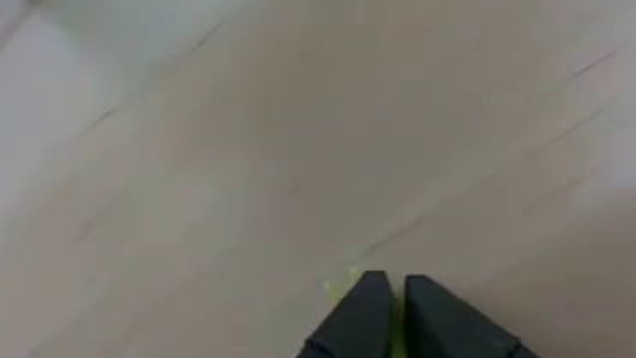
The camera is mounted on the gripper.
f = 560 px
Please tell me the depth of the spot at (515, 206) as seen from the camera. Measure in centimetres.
Around 10.4 centimetres.
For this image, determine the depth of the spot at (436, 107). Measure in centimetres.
Around 10.8 centimetres.
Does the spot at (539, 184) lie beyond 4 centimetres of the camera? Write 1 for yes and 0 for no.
1
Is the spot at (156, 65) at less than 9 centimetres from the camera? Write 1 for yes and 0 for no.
0
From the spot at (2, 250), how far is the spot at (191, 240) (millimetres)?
Around 55 millimetres.
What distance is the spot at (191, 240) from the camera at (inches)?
Around 5.0 inches.
